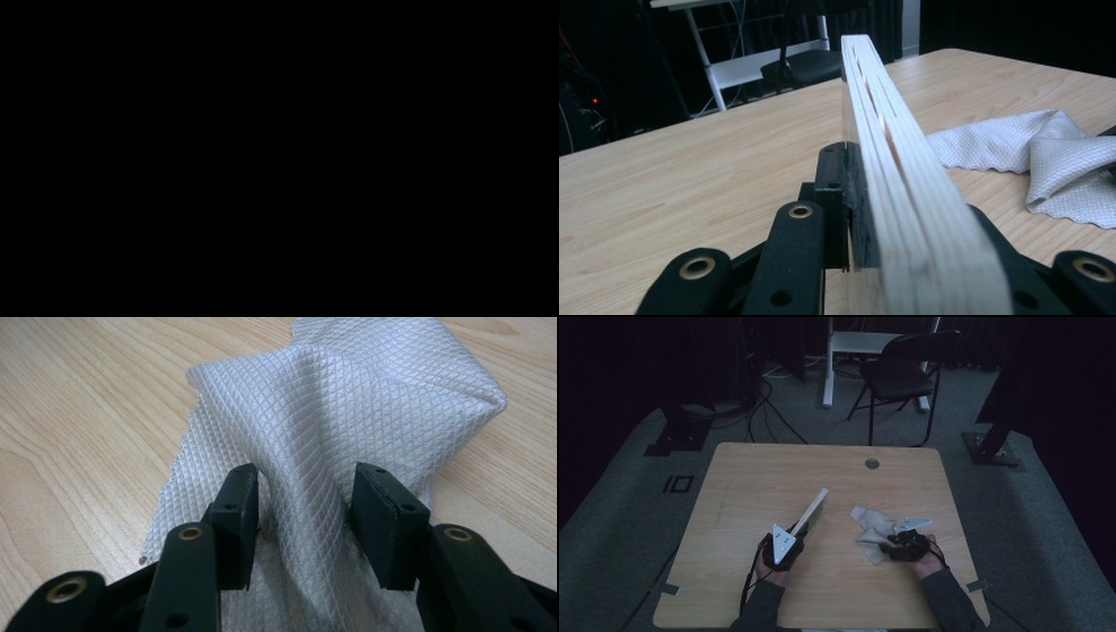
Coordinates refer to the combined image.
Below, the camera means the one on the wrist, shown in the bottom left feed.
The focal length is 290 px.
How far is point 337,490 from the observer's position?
0.099 m

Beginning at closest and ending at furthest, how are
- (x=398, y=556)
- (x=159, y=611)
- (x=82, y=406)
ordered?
1. (x=159, y=611)
2. (x=398, y=556)
3. (x=82, y=406)

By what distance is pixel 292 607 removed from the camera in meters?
0.082

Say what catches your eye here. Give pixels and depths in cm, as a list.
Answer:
- white waffle-weave cloth (341, 401): 10.5 cm

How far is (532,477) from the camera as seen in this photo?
0.369 feet

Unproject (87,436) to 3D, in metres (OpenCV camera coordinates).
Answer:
(-0.093, -0.018, 0.138)

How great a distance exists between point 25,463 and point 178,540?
12.3 cm

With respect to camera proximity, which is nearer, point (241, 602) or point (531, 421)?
point (241, 602)

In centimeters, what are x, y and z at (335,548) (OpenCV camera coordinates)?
(1.7, 2.2, 8.6)

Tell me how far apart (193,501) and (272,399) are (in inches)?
1.79

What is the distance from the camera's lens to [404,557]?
0.069 m

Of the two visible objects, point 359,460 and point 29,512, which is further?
point 29,512

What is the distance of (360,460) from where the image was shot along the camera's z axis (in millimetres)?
102

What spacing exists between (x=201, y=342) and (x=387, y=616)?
0.157 metres

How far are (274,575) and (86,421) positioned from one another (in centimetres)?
12.4

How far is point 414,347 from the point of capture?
0.356ft

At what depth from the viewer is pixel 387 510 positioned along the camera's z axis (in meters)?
0.070

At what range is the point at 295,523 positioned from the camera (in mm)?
84
